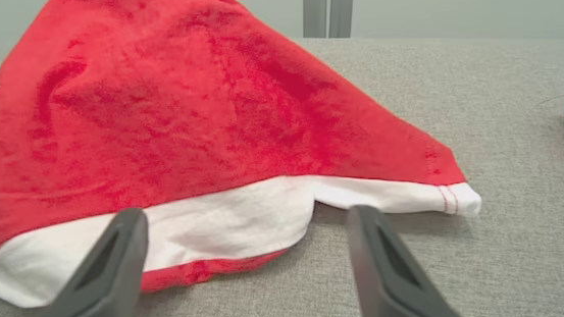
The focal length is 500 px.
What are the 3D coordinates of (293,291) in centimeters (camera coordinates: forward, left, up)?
(24.2, -0.5, -6.4)

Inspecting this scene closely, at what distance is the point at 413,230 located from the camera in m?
0.27

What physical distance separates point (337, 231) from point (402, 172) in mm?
45

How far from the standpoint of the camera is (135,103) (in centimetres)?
24.1

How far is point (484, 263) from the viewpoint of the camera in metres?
0.26

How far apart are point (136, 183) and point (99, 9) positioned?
0.329 ft

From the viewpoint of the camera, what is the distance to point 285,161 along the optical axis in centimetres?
26.6

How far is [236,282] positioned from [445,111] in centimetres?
20.4

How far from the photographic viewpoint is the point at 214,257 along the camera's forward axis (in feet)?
0.80

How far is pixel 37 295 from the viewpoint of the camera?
223 mm

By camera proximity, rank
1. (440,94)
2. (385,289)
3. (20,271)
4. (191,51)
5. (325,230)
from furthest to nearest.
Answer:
(440,94), (325,230), (191,51), (20,271), (385,289)

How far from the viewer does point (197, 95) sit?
24.6 cm

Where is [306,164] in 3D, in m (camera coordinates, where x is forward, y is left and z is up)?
(0.270, -0.013, -0.004)

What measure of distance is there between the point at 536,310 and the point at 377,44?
30.5 centimetres

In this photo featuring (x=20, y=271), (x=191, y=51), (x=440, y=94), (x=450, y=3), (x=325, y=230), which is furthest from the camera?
(x=450, y=3)

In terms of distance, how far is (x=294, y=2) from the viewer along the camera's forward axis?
0.79 m

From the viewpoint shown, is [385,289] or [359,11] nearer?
[385,289]

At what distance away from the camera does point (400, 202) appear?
26.3 centimetres

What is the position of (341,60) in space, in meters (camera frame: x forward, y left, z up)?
(0.447, -0.050, 0.084)

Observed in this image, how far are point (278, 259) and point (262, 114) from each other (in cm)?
7.4

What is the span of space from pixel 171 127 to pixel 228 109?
0.03m

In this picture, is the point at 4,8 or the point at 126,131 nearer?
the point at 126,131
